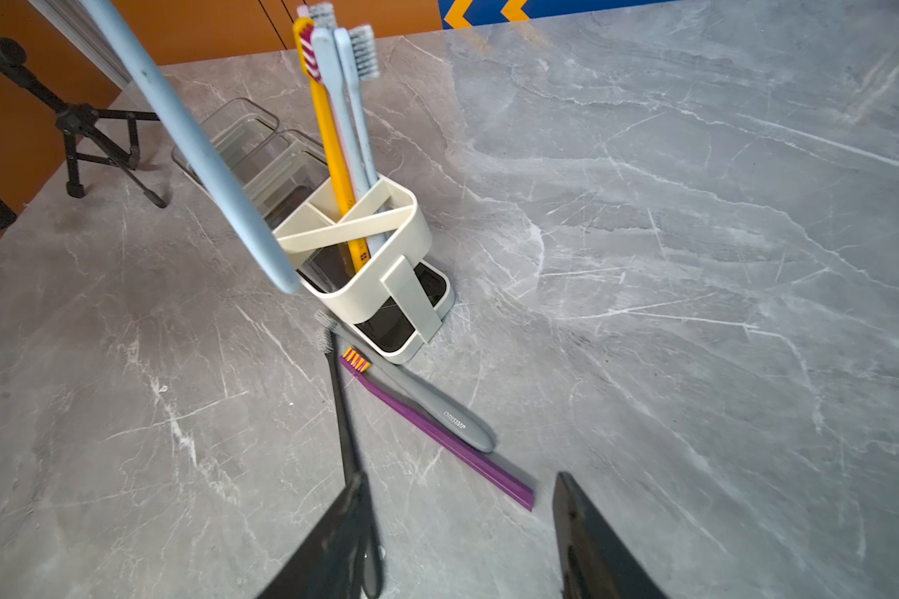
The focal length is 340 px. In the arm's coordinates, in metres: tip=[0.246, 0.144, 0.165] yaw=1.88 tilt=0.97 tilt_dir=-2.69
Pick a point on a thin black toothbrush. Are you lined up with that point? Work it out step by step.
Thin black toothbrush: at (340, 411)
Going straight down, the gripper lands at: (507, 492)
Gap right in the image ≈ -0.129 m
Gap up in the image ≈ 0.051 m
Image right, in the arm's axes = (cos(yaw), sin(yaw)) = (cos(1.88), sin(1.88)) = (-0.304, 0.953)
Image up, in the arm's axes = (-sin(yaw), cos(yaw)) = (-0.953, -0.304)
Move = gap right × image right + gap up × image up = -0.129 × (-0.304, 0.953) + 0.051 × (-0.953, -0.304) = (-0.009, -0.138) m
Target = tip + move = (0.246, 0.144) + (-0.009, -0.138) = (0.237, 0.006) m
Distance to move = √((-0.009)² + (-0.138)²) = 0.138 m
Lined up (within 0.02 m)? 0.138 ≥ 0.02, so no
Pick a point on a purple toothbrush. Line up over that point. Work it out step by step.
Purple toothbrush: at (491, 472)
Going straight down, the gripper lands at: (507, 492)
Gap right in the image ≈ -0.010 m
Gap up in the image ≈ 0.011 m
Image right, in the arm's axes = (cos(yaw), sin(yaw)) = (cos(1.88), sin(1.88)) = (-0.304, 0.953)
Image up, in the arm's axes = (-sin(yaw), cos(yaw)) = (-0.953, -0.304)
Move = gap right × image right + gap up × image up = -0.010 × (-0.304, 0.953) + 0.011 × (-0.953, -0.304) = (-0.007, -0.013) m
Target = tip + move = (0.246, 0.144) + (-0.007, -0.013) = (0.239, 0.131) m
Distance to move = √((-0.007)² + (-0.013)²) = 0.015 m
Lined up already (within 0.02 m)? 0.015 < 0.02, so yes
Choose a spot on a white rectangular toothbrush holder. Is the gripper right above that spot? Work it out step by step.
White rectangular toothbrush holder: at (364, 294)
Going straight down, the gripper lands at: (507, 492)
Gap right in the image ≈ -0.071 m
Gap up in the image ≈ 0.094 m
Image right, in the arm's axes = (cos(yaw), sin(yaw)) = (cos(1.88), sin(1.88)) = (-0.304, 0.953)
Image up, in the arm's axes = (-sin(yaw), cos(yaw)) = (-0.953, -0.304)
Move = gap right × image right + gap up × image up = -0.071 × (-0.304, 0.953) + 0.094 × (-0.953, -0.304) = (-0.068, -0.096) m
Target = tip + move = (0.246, 0.144) + (-0.068, -0.096) = (0.178, 0.048) m
Distance to move = √((-0.068)² + (-0.096)²) = 0.118 m
Lined up (within 0.02 m)? 0.118 ≥ 0.02, so no
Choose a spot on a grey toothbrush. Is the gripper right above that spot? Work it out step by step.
Grey toothbrush: at (455, 421)
Going straight down, the gripper lands at: (507, 492)
Gap right in the image ≈ -0.037 m
Gap up in the image ≈ 0.042 m
Image right, in the arm's axes = (cos(yaw), sin(yaw)) = (cos(1.88), sin(1.88)) = (-0.304, 0.953)
Image up, in the arm's axes = (-sin(yaw), cos(yaw)) = (-0.953, -0.304)
Move = gap right × image right + gap up × image up = -0.037 × (-0.304, 0.953) + 0.042 × (-0.953, -0.304) = (-0.029, -0.048) m
Target = tip + move = (0.246, 0.144) + (-0.029, -0.048) = (0.217, 0.096) m
Distance to move = √((-0.029)² + (-0.048)²) = 0.056 m
Lined up (within 0.02 m)? 0.056 ≥ 0.02, so no
